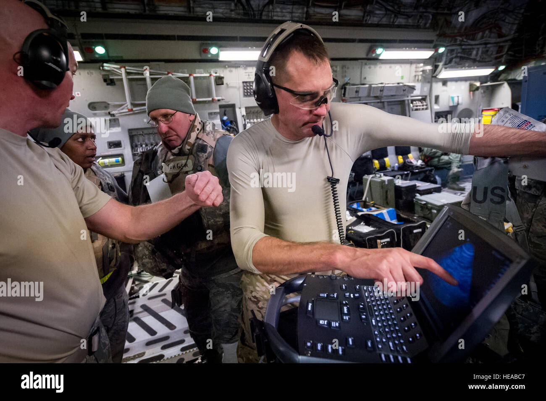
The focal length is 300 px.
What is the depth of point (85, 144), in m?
1.233
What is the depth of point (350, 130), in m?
0.865
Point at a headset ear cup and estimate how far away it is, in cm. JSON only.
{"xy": [44, 58], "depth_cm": 60.5}
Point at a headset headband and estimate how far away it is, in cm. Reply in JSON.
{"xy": [281, 38], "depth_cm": 73.9}
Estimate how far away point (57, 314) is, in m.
0.654
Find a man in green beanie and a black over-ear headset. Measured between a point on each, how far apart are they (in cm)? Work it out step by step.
Man in green beanie: at (196, 230), depth ≈ 125.0 cm
Black over-ear headset: at (263, 66), depth ≈ 78.8 cm
Gap across the image ≈ 55.2 cm
Depth gap = 125.0 − 78.8 = 46.2 cm
Straight-line distance = √(gap across the image² + depth gap²) = √(55.2² + 46.2²) = 72.0 cm
